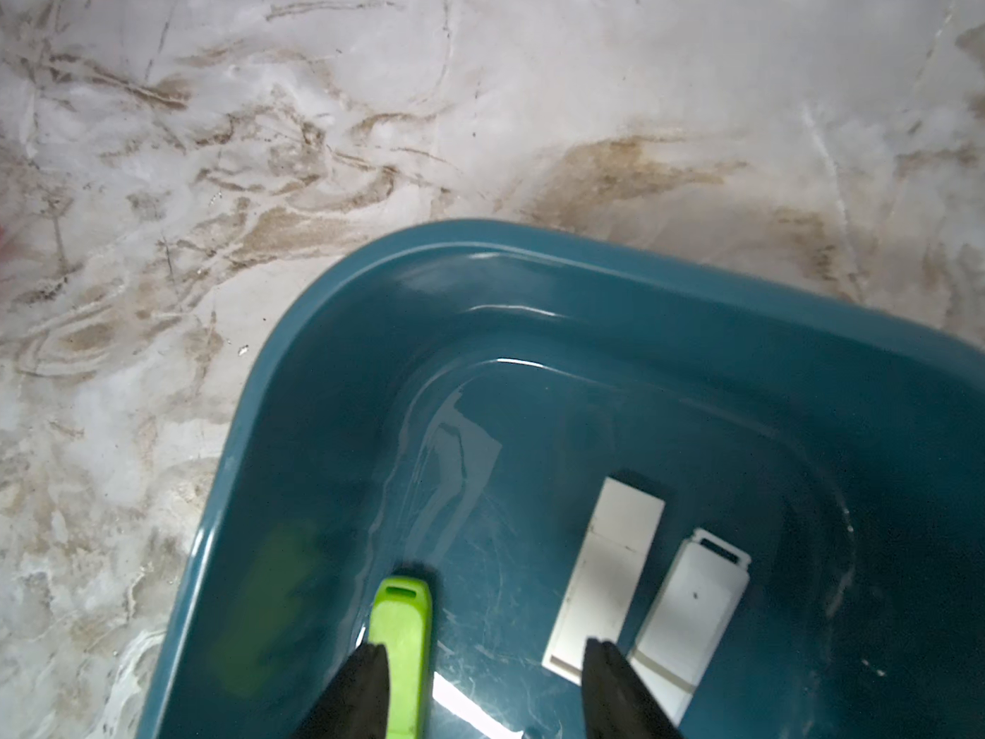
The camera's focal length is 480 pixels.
Question: how far is the hand from the shallow teal-blue plastic storage box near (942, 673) at the finger tips
Answer in meters. Return JSON.
Answer: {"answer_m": 0.097}

